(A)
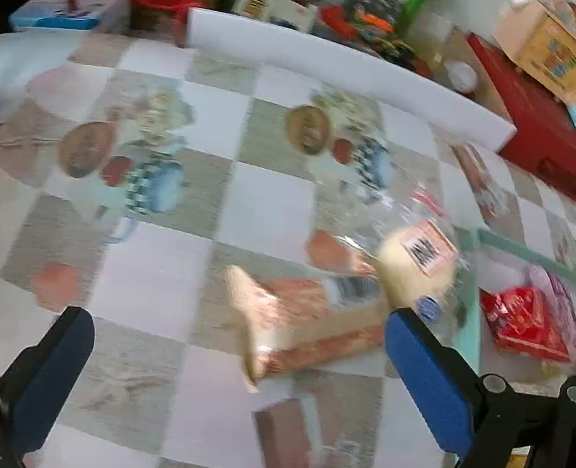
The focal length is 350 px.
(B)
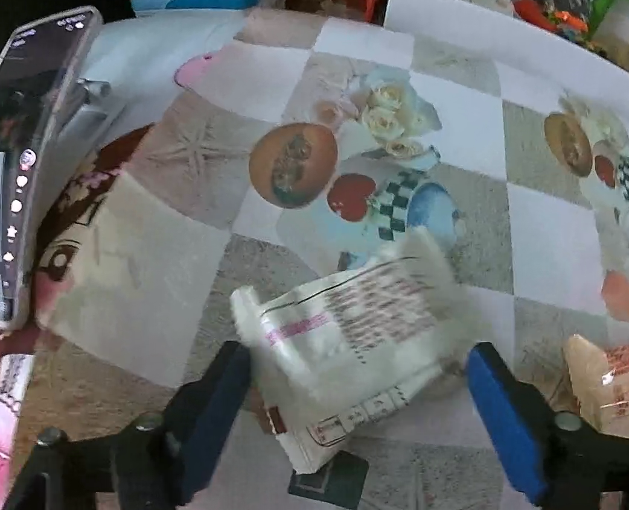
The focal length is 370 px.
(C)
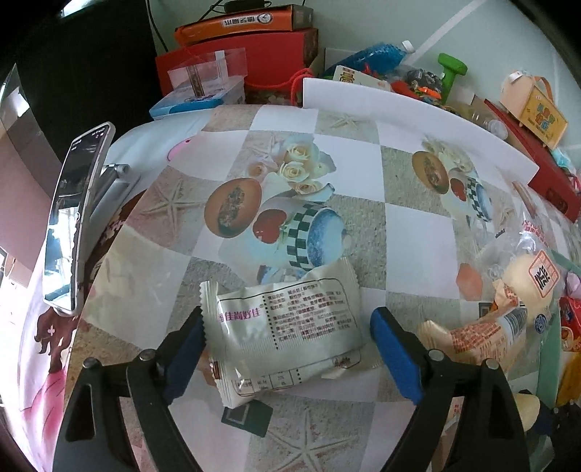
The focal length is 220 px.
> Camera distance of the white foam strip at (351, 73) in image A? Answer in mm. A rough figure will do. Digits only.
328
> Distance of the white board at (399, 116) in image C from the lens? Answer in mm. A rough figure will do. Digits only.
211
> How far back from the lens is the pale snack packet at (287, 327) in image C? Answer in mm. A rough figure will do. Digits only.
103
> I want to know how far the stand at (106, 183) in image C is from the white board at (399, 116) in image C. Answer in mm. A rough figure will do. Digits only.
333
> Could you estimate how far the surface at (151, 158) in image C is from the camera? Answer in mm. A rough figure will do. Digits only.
193
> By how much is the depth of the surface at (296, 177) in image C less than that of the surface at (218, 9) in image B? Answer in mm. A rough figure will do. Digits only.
107
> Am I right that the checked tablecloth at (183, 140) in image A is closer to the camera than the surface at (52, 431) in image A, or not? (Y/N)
N
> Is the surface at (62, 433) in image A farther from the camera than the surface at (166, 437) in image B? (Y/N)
Y
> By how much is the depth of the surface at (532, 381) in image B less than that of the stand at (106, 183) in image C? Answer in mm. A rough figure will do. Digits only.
32
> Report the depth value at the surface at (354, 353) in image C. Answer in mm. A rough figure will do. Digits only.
103
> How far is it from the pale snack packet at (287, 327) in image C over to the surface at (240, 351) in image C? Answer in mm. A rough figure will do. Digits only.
25
